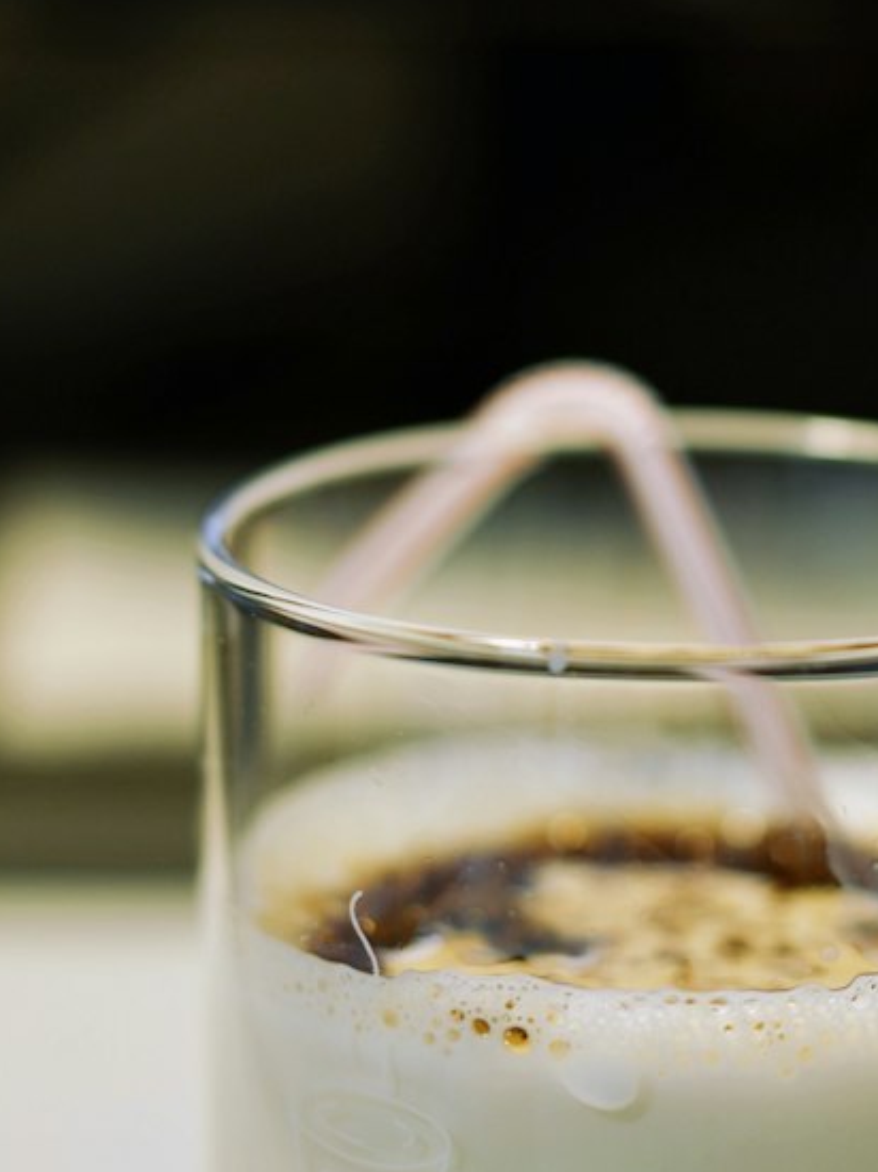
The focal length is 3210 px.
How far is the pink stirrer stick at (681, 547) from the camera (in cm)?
31.8
